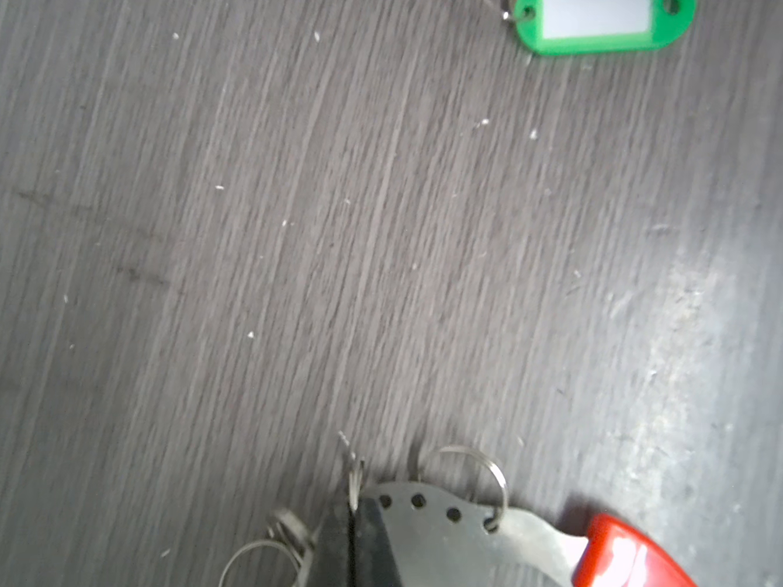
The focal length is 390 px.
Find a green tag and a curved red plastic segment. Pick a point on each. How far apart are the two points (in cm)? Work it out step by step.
Green tag: pixel (584, 7), depth ≈ 11.2 cm
Curved red plastic segment: pixel (626, 574), depth ≈ 10.0 cm
Difference in the image plane ≈ 14.4 cm
Depth difference = 11.2 - 10.0 = 1.2 cm
Total distance = sqrt(difference in the image plane^2 + depth difference^2) = sqrt(14.4^2 + 1.2^2) = 14.4 cm
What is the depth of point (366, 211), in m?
0.119
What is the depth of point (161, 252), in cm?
12.4
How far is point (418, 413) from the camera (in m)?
0.114
